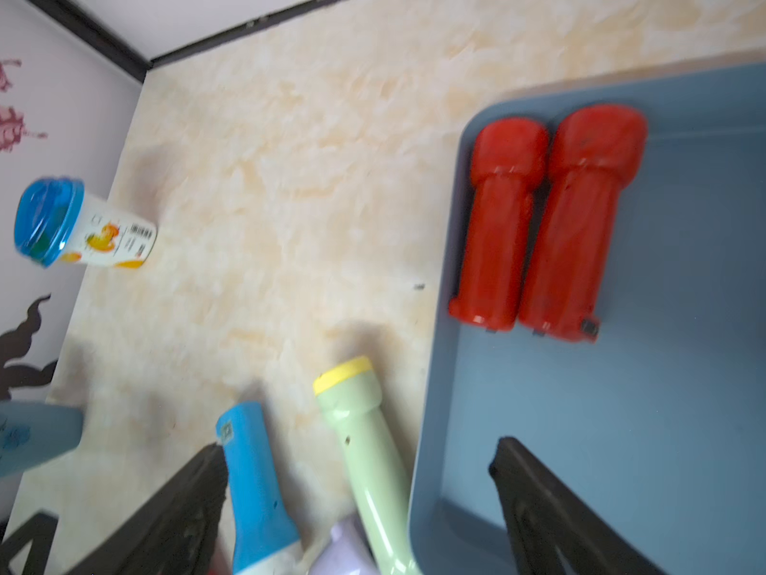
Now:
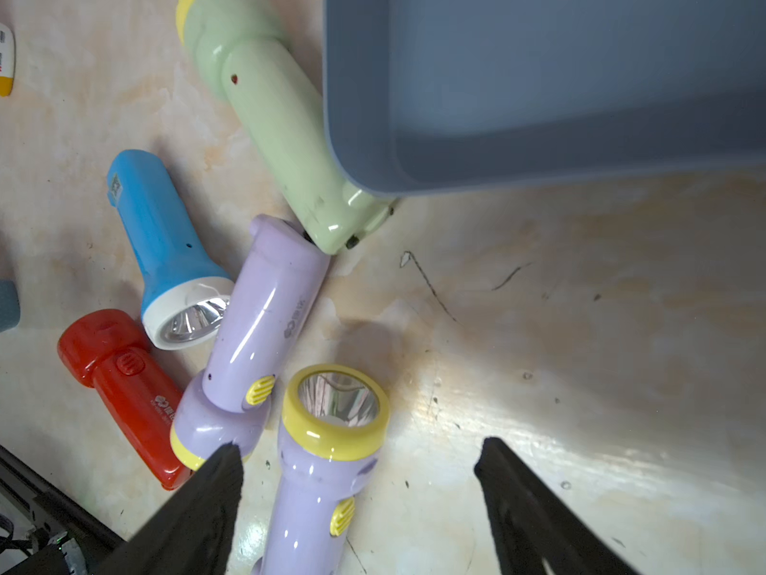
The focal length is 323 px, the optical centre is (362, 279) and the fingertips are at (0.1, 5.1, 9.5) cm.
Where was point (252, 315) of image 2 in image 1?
out of view
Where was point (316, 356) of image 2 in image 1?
out of view
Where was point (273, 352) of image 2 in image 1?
out of view
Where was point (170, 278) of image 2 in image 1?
[263, 546]
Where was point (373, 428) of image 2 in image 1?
out of view
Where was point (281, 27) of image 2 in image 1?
[380, 394]
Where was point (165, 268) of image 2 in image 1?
[260, 534]
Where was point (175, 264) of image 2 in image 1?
[267, 531]
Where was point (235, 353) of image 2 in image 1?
out of view
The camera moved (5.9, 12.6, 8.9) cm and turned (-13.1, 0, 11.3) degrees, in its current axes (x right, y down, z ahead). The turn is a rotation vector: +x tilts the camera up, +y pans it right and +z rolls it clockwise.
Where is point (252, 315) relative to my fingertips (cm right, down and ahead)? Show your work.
Same point in image 1: out of view, so can't triangulate
Depth by eye: about 14.7 cm
Right of the camera = (x - centre x) * depth / focal length = (252 - 362) * 14.7 / 323 = -5.0 cm
Down from the camera = (y - centre y) * depth / focal length = (315 - 279) * 14.7 / 323 = 1.6 cm
Offset = (right, down, depth) - fingertips = (-5.0, 1.6, 14.7) - (0.1, 5.1, 9.5) = (-5.1, -3.5, 5.2) cm
Between the fingers? no
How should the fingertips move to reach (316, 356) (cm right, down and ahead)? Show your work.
Same point in image 1: out of view, so can't triangulate
Depth by eye: about 17.3 cm
Right of the camera: about -2.5 cm
Down from the camera: about 3.8 cm
Offset = (right, down, depth) - fingertips = (-2.5, 3.8, 17.3) - (0.1, 5.1, 9.5) = (-2.6, -1.3, 7.8) cm
Between the fingers? no
